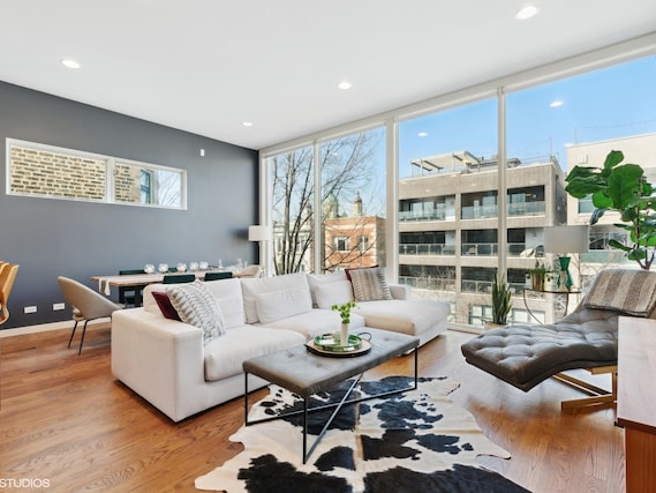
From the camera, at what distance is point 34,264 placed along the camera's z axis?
419 centimetres

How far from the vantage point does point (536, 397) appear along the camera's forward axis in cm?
251

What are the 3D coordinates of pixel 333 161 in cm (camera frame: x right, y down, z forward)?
(9, -143, 585)

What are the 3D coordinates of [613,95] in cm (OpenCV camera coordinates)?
(286, -151, 353)

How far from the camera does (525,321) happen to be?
13.1 ft

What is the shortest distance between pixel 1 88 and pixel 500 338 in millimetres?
5779

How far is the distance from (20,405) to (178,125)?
4300mm

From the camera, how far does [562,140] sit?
3.78 meters

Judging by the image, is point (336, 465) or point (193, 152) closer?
point (336, 465)

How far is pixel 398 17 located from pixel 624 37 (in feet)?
7.24

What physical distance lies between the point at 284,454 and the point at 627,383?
4.94 ft

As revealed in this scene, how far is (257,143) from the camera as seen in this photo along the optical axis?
21.3 ft

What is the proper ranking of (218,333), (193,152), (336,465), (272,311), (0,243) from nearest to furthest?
(336,465)
(218,333)
(272,311)
(0,243)
(193,152)

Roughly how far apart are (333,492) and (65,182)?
194 inches

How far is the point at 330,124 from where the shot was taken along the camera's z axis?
18.1 feet

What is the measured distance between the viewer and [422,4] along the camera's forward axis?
2.77m

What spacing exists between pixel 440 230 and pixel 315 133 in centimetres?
274

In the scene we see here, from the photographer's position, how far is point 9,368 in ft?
9.94

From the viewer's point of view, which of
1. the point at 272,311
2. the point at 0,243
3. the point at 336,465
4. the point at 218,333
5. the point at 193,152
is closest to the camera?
the point at 336,465

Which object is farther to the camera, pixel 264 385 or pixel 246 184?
pixel 246 184

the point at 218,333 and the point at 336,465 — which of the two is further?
the point at 218,333

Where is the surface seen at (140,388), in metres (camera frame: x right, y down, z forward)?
(-1.33, 1.00, 2.46)

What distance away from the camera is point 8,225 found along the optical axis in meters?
4.03
